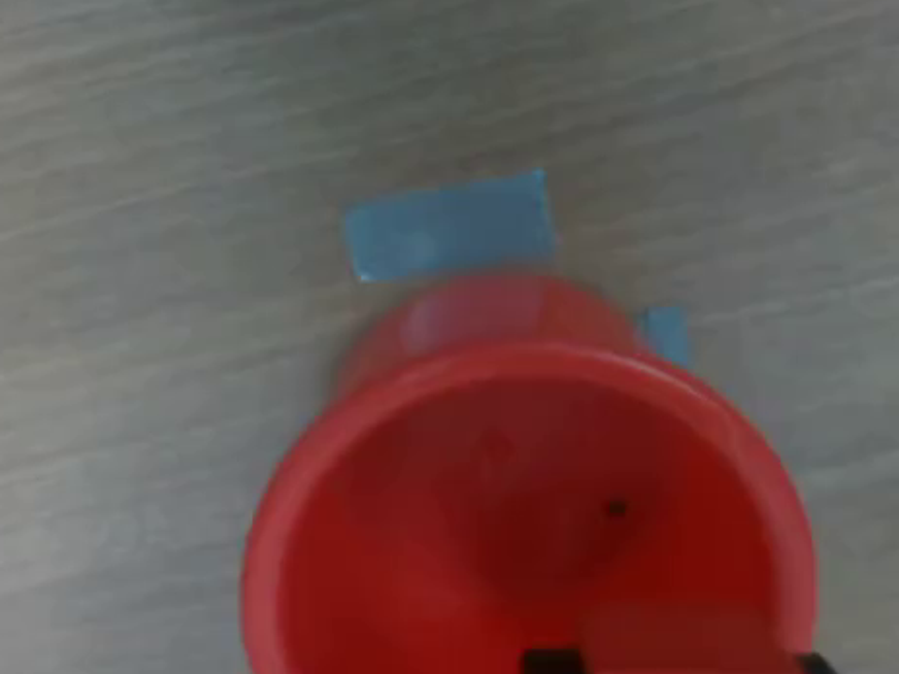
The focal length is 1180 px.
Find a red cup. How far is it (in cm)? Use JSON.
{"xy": [509, 472], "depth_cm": 26.5}
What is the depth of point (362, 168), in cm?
25.1
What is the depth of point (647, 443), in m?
0.257
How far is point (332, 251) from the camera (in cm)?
25.6
